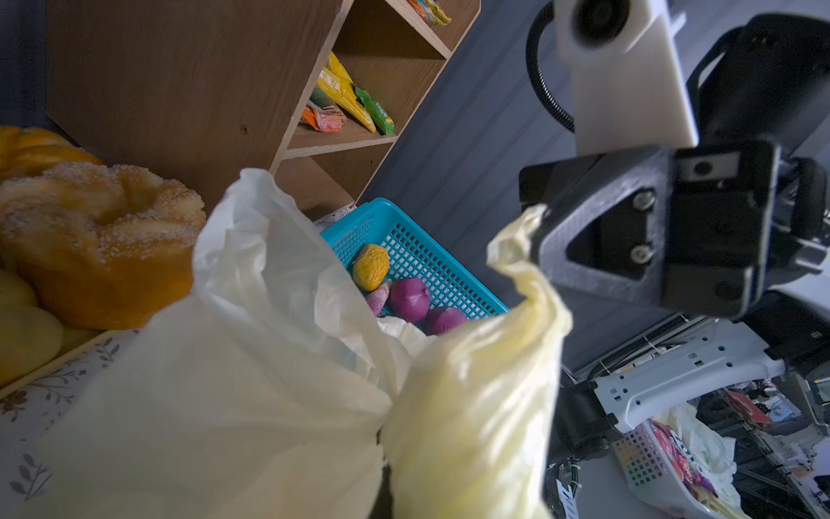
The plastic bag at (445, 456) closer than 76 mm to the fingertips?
yes
